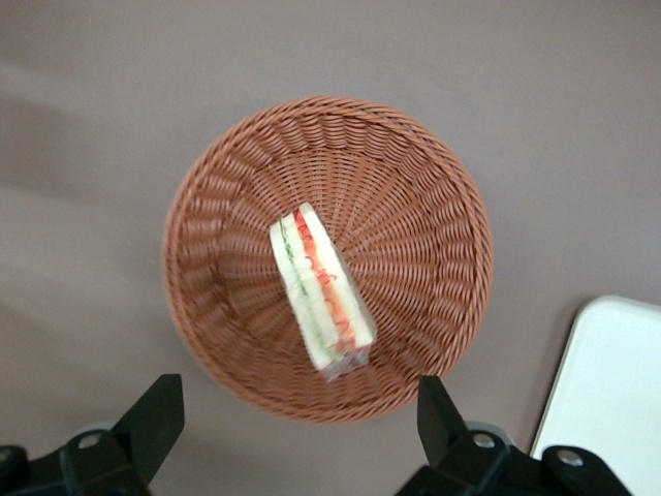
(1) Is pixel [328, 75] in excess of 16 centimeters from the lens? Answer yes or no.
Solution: yes
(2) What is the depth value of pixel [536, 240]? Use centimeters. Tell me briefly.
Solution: From the lens, pixel [536, 240] is about 41.1 centimeters away.
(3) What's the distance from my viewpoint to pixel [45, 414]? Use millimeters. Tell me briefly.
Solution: The range from the camera to pixel [45, 414] is 424 millimeters.
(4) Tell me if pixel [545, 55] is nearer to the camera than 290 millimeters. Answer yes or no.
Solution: no
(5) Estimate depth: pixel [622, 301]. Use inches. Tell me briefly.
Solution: The range from the camera to pixel [622, 301] is 16.4 inches.
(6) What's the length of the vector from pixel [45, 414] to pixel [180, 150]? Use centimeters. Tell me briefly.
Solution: The direct distance between pixel [45, 414] and pixel [180, 150] works out to 31.5 centimeters.
